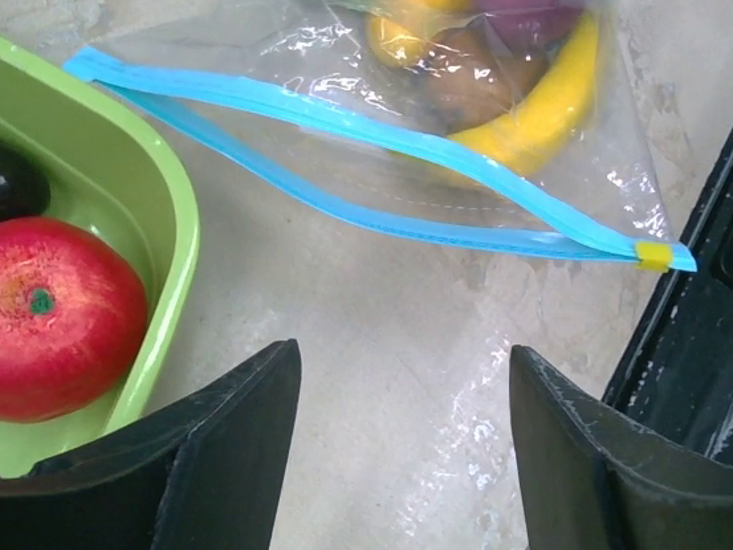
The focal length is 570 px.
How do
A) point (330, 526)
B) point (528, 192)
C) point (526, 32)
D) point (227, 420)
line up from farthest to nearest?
point (526, 32)
point (330, 526)
point (528, 192)
point (227, 420)

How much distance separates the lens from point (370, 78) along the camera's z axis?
321mm

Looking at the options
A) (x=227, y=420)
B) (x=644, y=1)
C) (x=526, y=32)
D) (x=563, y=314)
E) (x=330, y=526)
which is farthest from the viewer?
(x=644, y=1)

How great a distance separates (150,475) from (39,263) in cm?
16.7

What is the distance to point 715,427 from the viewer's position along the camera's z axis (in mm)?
334

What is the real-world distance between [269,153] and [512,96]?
0.137 m

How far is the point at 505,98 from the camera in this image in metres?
0.307

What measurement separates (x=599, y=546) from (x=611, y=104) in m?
0.396

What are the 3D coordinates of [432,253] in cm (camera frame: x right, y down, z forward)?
(3.9, -1.2, 32.9)

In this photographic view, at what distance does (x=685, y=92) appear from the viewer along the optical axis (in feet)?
1.380

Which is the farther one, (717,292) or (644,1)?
(644,1)

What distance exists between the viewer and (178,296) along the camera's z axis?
8.34 inches

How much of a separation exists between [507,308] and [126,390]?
20.9 cm

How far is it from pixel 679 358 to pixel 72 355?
12.99 inches

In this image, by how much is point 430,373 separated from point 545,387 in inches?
8.08

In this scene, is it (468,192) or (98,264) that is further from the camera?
(468,192)

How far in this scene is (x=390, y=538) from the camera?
11.06 inches

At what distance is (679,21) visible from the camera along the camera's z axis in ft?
1.448

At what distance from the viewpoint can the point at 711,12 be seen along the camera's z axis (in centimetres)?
45.6

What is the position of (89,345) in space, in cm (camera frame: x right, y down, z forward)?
(-9.7, 2.5, 21.5)

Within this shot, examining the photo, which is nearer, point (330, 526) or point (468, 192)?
point (330, 526)

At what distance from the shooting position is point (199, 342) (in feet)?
0.941

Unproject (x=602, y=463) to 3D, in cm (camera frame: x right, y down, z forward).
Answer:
(3.1, 2.5, 7.2)
